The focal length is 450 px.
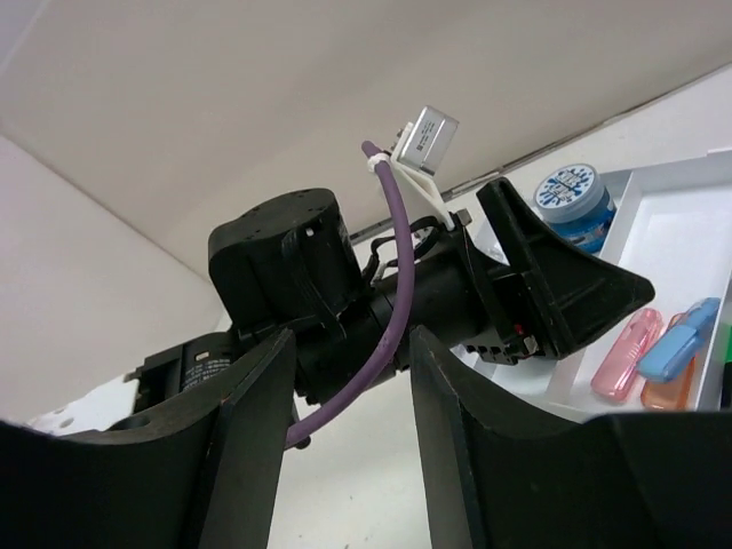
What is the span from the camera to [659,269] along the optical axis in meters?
0.40

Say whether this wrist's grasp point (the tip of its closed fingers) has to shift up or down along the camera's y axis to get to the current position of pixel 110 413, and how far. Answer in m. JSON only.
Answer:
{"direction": "down", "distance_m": 0.049}

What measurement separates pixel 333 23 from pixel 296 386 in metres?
0.53

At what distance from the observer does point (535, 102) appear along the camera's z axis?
613 millimetres

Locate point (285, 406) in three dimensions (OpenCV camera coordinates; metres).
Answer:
(-0.024, 0.037, 0.132)

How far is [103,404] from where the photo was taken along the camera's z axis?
233mm

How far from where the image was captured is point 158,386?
23.7 cm

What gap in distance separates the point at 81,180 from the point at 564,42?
0.88m

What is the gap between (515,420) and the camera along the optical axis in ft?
0.24

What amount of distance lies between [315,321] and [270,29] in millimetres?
539

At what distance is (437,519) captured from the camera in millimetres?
97

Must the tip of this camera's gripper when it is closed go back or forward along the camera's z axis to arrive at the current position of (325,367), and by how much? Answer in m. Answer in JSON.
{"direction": "forward", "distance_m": 0.083}

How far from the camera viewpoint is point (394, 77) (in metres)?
0.63

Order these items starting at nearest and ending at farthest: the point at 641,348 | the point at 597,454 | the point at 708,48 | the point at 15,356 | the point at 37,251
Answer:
1. the point at 597,454
2. the point at 641,348
3. the point at 708,48
4. the point at 15,356
5. the point at 37,251

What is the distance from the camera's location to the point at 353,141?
2.345 feet

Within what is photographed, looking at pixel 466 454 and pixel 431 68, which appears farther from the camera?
pixel 431 68

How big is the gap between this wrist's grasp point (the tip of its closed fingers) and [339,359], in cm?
8.7

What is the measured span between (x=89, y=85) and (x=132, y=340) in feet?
1.52

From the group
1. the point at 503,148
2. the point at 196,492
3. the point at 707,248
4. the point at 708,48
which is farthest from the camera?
the point at 503,148

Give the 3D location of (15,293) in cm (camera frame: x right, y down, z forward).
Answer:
(-59.8, 2.6, 75.7)

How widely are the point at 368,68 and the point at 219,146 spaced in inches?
11.82

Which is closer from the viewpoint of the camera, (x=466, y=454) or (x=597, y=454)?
(x=597, y=454)

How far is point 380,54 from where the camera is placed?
0.61 meters

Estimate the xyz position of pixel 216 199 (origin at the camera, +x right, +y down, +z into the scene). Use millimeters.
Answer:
(-289, -149, 859)

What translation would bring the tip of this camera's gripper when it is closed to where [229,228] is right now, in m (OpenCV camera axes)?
(-0.063, -0.044, 0.073)

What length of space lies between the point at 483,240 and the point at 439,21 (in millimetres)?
284

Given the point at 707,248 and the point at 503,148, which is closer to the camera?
the point at 707,248
